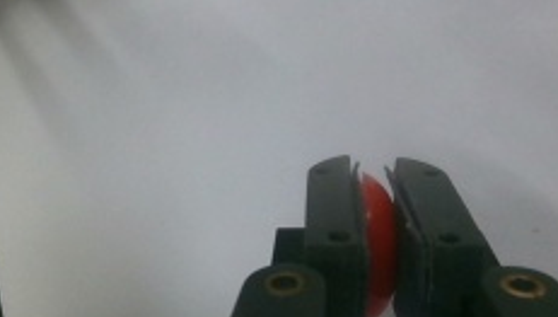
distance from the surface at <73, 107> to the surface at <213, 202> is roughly 8cm
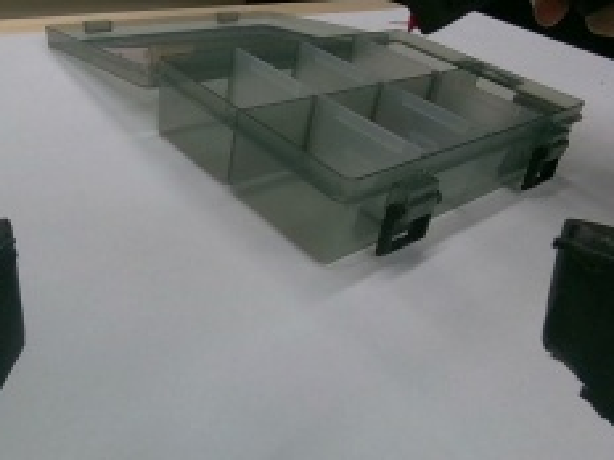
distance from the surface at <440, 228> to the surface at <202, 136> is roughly 12cm
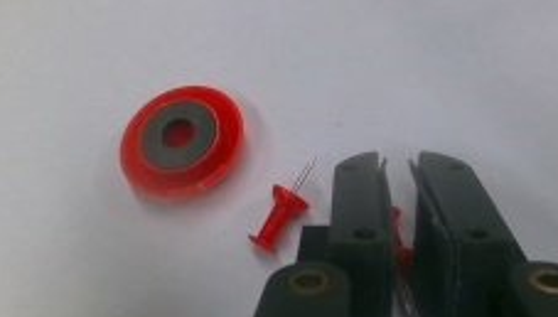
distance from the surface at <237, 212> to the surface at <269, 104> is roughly 3cm
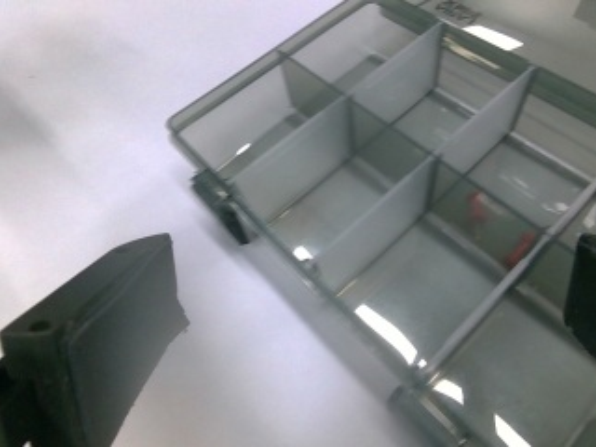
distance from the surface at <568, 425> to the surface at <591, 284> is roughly 9cm
